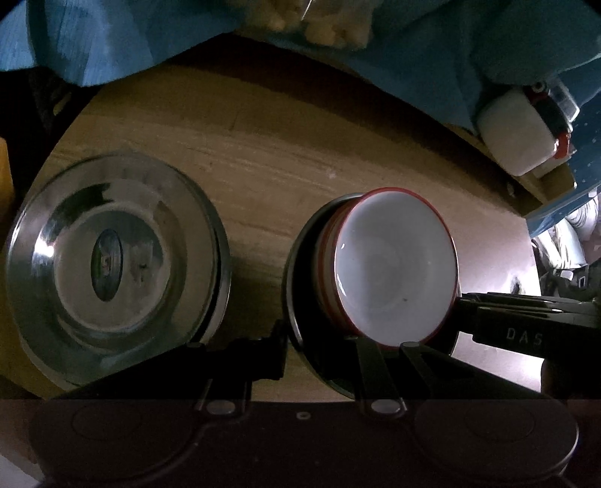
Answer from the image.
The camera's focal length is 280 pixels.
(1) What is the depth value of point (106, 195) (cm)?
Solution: 15.4 centimeters.
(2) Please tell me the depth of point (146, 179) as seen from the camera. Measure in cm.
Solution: 16.1 centimeters.
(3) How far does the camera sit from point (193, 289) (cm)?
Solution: 15.8 centimeters.
